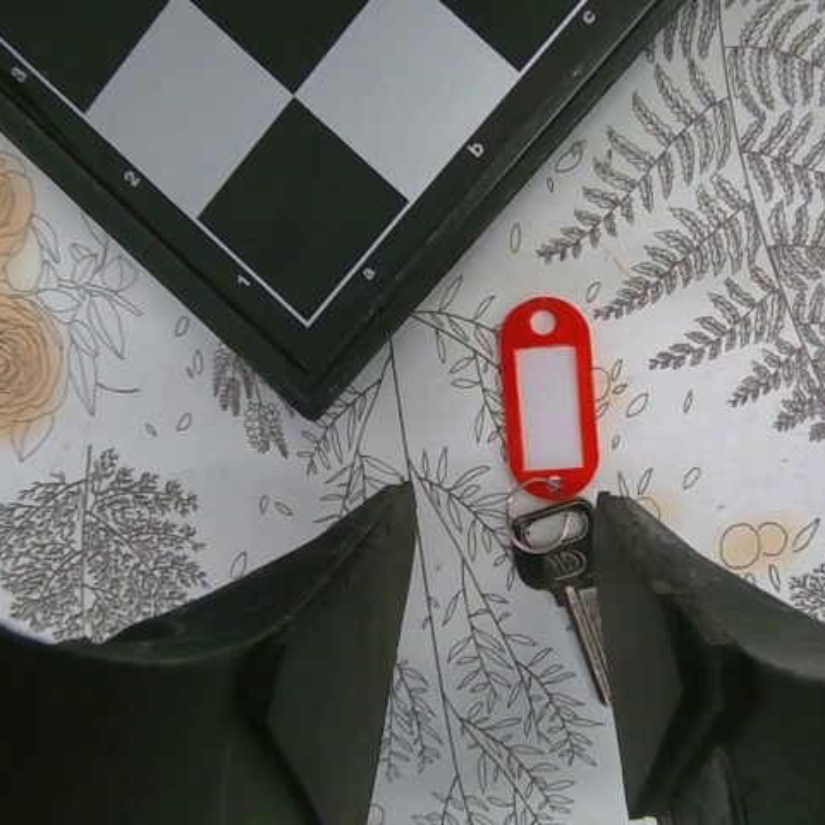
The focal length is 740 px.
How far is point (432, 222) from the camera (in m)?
0.16
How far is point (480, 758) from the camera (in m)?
0.19
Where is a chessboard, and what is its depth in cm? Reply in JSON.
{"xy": [294, 141], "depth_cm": 16.2}
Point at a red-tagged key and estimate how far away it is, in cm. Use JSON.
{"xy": [543, 334], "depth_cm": 17.9}
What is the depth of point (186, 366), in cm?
19.1
